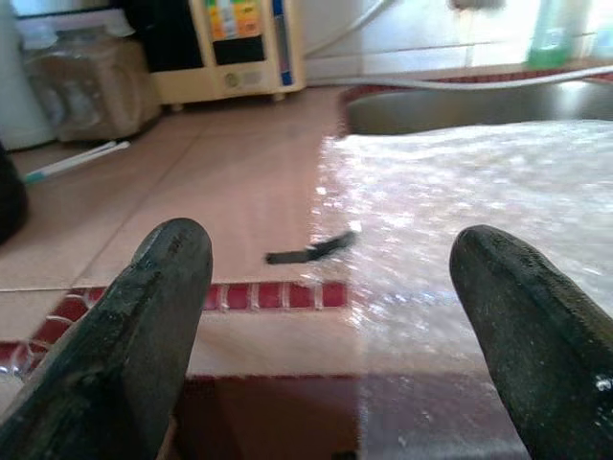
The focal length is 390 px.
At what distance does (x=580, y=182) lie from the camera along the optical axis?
0.249 m

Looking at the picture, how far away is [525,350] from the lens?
0.071 m

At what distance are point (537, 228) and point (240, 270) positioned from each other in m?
0.187

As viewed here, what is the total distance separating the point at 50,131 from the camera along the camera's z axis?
497mm

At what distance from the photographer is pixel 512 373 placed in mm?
75

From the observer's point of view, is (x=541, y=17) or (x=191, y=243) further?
(x=541, y=17)

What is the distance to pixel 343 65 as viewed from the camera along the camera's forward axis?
0.683m

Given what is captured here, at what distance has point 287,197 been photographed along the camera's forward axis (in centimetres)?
33.6

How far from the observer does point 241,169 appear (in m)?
0.395

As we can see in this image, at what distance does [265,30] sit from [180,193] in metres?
0.282

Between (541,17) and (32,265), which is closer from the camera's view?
(32,265)

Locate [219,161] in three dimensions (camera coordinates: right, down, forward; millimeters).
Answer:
(-96, -72, 417)

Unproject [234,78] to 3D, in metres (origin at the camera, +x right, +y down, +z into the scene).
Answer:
(-0.104, -0.211, 0.541)

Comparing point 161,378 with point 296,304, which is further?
point 296,304

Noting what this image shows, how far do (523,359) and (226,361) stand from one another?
228mm

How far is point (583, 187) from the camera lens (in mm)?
246

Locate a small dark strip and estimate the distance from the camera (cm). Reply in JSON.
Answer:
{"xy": [308, 250], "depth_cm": 26.6}

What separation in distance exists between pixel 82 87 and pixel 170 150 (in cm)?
12.1
